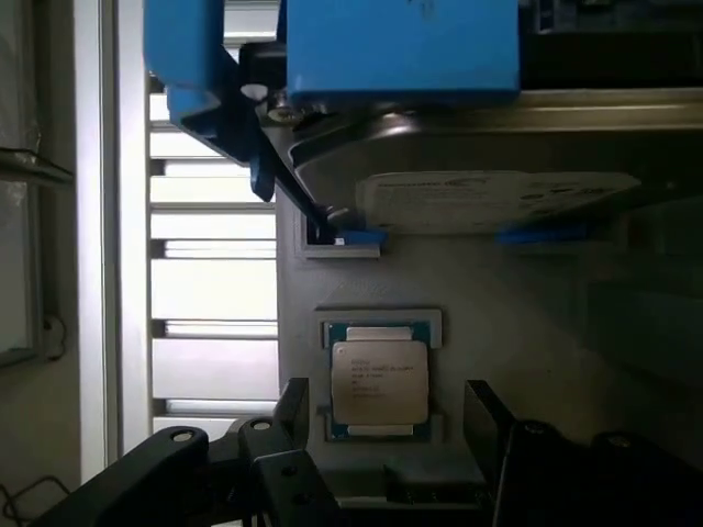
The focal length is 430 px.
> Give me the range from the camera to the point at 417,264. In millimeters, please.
200 mm
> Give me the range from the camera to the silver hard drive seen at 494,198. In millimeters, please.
106 mm
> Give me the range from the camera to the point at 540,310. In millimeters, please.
199 mm
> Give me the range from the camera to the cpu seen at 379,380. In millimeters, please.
189 mm
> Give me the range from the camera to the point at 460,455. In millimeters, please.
203 mm
